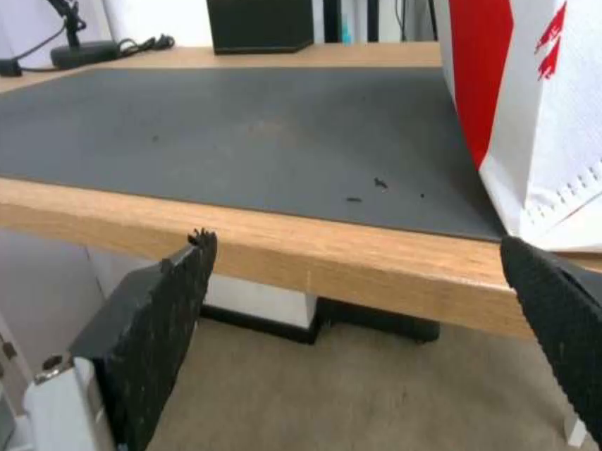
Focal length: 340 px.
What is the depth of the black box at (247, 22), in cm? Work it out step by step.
Actual size ≈ 22.9 cm
Endpoints: (210, 22), (312, 22)
Size in the image = 312 - 210 = 102 px
Distance from the camera = focal length · actual size / size in the image = 340 · 22.9 / 102 = 76.3 cm
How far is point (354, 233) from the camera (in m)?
0.223
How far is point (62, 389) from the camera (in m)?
0.066
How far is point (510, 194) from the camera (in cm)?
19.3
